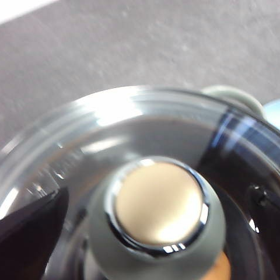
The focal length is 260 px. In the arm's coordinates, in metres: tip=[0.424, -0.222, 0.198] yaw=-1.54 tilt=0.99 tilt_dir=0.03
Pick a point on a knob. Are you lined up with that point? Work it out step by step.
Knob: at (157, 204)
Going straight down, the gripper lands at: (158, 193)
Offset right in the picture: about 0.000 m
Offset up in the picture: about -0.010 m
Picture right, in the arm's axes = (cos(yaw), sin(yaw)) = (cos(-1.54), sin(-1.54)) = (0.031, -1.000)
Picture up, in the arm's axes = (-sin(yaw), cos(yaw)) = (1.000, 0.031)
Move = offset right * picture right + offset up * picture up = 0.000 * (0.031, -1.000) + (-0.010) * (1.000, 0.031) = (-0.010, 0.000) m
Goal = tip + move = (0.424, -0.222) + (-0.010, 0.000) = (0.414, -0.222) m
Distance to move = sqrt((-0.010)^2 + 0.000^2) = 0.010 m
Lined up (within 0.02 m)? 0.010 < 0.02, so yes
